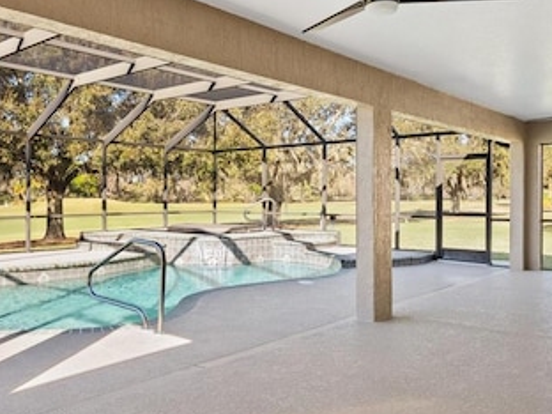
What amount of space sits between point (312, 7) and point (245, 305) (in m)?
3.60

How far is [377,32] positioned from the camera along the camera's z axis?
4.77m

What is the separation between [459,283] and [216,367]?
539 centimetres

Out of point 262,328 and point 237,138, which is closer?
point 262,328

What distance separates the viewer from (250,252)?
11716 mm

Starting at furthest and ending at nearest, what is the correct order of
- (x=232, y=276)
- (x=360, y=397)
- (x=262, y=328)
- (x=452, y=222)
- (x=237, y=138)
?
(x=237, y=138) > (x=452, y=222) > (x=232, y=276) > (x=262, y=328) > (x=360, y=397)

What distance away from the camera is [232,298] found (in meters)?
7.06

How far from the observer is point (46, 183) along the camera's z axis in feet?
41.8

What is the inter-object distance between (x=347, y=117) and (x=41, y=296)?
29.1 feet

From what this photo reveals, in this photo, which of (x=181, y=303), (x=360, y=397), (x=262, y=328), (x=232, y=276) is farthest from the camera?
(x=232, y=276)

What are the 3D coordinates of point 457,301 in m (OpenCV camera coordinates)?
(2.14, 1.13, 7.23)

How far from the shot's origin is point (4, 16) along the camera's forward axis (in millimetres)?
2947

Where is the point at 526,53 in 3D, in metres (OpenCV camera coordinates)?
(2.31, -1.43, 5.69)

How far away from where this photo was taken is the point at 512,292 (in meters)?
7.97

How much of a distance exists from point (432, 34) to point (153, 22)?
239 cm

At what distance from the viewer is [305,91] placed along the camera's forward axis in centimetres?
515

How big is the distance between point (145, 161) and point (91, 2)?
34.6ft

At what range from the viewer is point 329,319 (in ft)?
19.8

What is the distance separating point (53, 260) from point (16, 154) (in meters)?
4.10

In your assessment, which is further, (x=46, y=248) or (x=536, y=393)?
(x=46, y=248)

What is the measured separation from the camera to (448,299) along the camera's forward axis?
24.1 feet

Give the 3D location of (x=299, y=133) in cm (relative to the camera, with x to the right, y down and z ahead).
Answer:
(52, -171, 1366)
